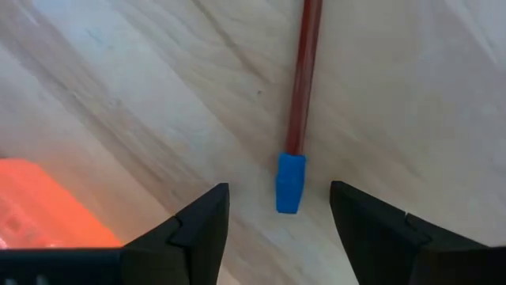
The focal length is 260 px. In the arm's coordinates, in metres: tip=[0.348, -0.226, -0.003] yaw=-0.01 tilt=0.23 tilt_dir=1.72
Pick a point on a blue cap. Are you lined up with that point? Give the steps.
Blue cap: pixel (288, 184)
Spot straight below the gripper: (278, 189)
Offset right in the picture ≈ 0.004 m
Offset up in the picture ≈ 0.003 m
Picture right, in the arm's axes = (cos(yaw), sin(yaw)) = (cos(-0.01), sin(-0.01)) = (1.000, -0.010)
Picture up, in the arm's axes = (-sin(yaw), cos(yaw)) = (0.010, 1.000)
Move = offset right · picture right + offset up · picture up = 0.004 · (1.000, -0.010) + 0.003 · (0.010, 1.000) = (0.004, 0.003) m
Target = tip + move = (0.348, -0.226) + (0.004, 0.003) = (0.352, -0.223) m
Length of the move = √(0.004² + 0.003²) = 0.005 m
Lined up (within 0.02 m)? 0.005 < 0.02, so yes
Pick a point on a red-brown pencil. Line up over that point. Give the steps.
Red-brown pencil: pixel (304, 79)
Spot straight below the gripper: (278, 189)
Offset right in the picture ≈ 0.010 m
Offset up in the picture ≈ 0.046 m
Picture right, in the arm's axes = (cos(yaw), sin(yaw)) = (cos(-0.01), sin(-0.01)) = (1.000, -0.010)
Picture up, in the arm's axes = (-sin(yaw), cos(yaw)) = (0.010, 1.000)
Move = offset right · picture right + offset up · picture up = 0.010 · (1.000, -0.010) + 0.046 · (0.010, 1.000) = (0.010, 0.046) m
Target = tip + move = (0.348, -0.226) + (0.010, 0.046) = (0.358, -0.180) m
Length of the move = √(0.010² + 0.046²) = 0.047 m
Lined up before moving (within 0.02 m)? 0.047 ≥ 0.02, so no
